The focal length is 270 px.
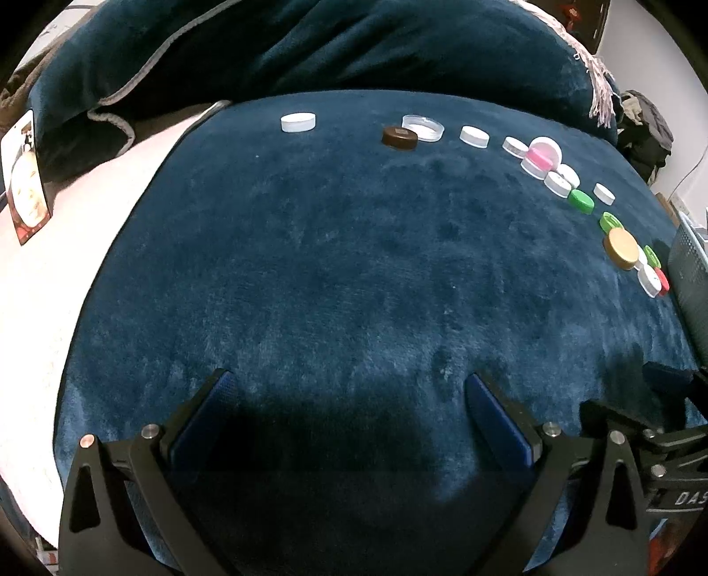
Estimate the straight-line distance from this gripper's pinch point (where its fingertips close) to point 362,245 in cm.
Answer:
6.0

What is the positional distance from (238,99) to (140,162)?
0.197 meters

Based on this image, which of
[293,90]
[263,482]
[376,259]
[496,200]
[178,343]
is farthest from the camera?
[293,90]

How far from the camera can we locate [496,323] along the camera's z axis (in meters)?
0.114

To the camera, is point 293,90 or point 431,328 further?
point 293,90

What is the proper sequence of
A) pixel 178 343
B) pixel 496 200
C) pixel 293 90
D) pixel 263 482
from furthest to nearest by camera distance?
pixel 293 90 → pixel 496 200 → pixel 178 343 → pixel 263 482

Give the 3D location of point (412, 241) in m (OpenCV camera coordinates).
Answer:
(0.031, -0.028, 0.137)

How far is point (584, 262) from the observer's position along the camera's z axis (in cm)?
14.4

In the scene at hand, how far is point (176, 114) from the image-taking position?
261 mm

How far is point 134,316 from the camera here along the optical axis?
10.2 centimetres

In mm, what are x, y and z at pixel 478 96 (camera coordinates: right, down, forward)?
(224, -353, 351)

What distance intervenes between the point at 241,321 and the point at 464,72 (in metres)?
0.484

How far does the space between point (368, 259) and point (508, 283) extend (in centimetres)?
7.5

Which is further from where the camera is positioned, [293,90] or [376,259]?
[293,90]

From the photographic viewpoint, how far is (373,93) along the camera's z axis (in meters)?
0.310

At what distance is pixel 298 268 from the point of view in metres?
0.123

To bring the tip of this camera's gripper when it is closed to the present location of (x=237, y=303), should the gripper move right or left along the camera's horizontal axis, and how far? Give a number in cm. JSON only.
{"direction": "left", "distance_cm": 5.0}

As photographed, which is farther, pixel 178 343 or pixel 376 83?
pixel 376 83

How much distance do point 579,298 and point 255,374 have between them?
0.181 metres

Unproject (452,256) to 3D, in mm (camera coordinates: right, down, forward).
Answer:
(51, -20, 134)

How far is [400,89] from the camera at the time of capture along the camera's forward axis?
0.335 metres

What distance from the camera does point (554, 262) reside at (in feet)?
0.458

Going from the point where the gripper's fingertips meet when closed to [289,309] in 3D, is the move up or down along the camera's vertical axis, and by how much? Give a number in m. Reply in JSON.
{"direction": "up", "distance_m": 0.029}

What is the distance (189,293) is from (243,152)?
138mm

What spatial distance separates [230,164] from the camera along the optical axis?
17.6 cm

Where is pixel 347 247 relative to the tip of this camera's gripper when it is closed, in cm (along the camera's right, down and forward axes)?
(-0.2, -5.8, 0.2)

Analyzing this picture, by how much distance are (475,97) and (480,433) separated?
513 millimetres
